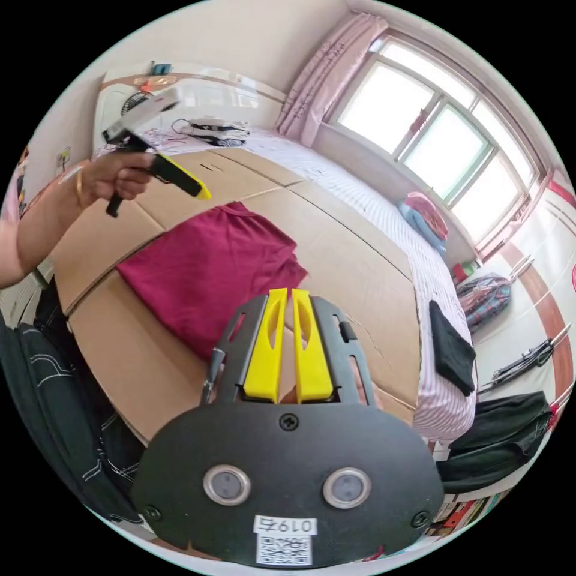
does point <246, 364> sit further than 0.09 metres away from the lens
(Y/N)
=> N
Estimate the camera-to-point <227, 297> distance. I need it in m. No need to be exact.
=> 0.24
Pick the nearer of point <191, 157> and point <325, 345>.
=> point <325, 345>
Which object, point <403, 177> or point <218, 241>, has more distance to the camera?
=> point <403, 177>
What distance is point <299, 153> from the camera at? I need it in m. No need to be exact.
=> 1.24
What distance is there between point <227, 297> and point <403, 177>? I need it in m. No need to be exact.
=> 2.42
